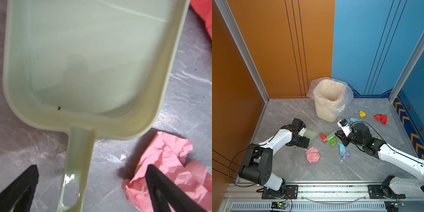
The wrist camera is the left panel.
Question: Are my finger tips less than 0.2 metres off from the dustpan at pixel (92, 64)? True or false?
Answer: true

